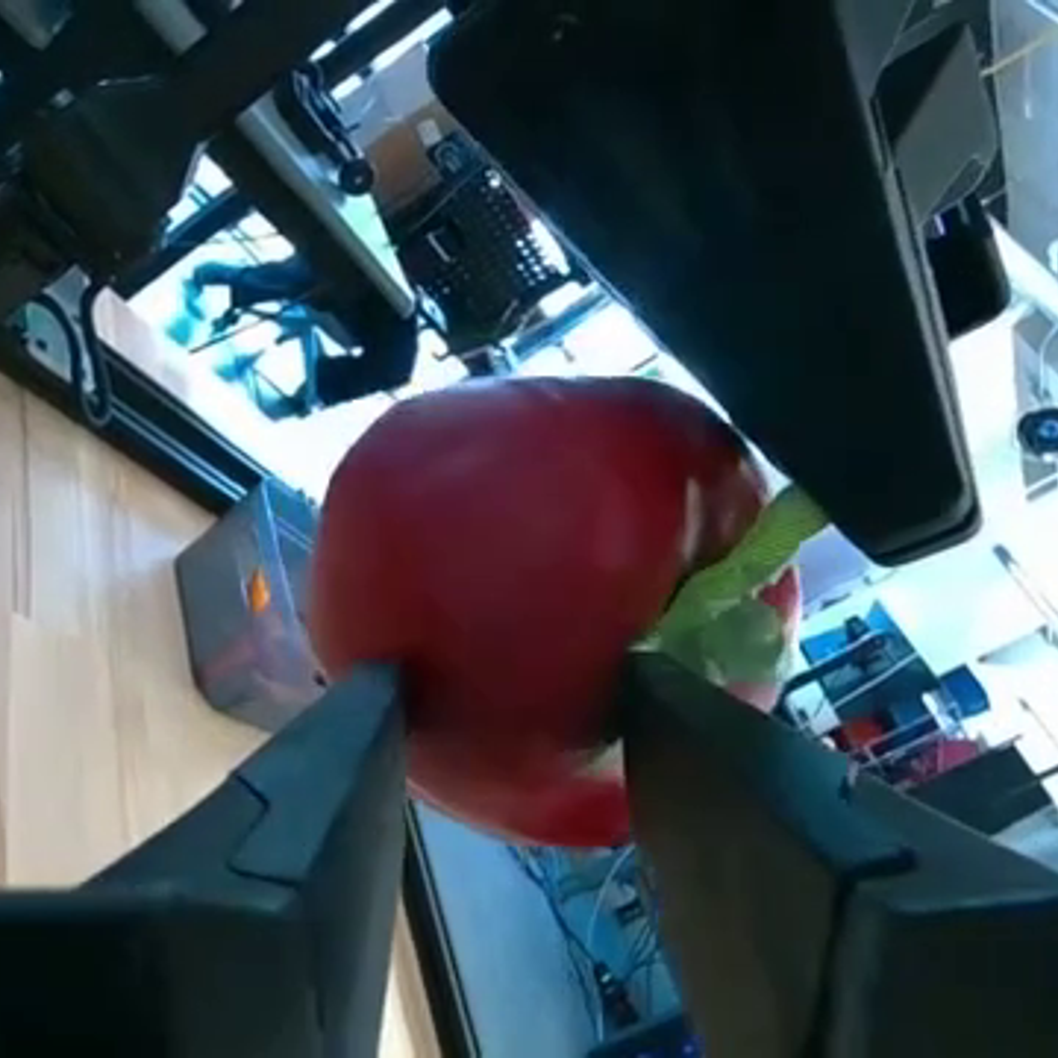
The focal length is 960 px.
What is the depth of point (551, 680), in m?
0.103
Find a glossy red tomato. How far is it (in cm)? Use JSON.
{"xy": [536, 498], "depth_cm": 10.2}
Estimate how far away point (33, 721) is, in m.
0.438
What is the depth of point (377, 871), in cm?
7.9
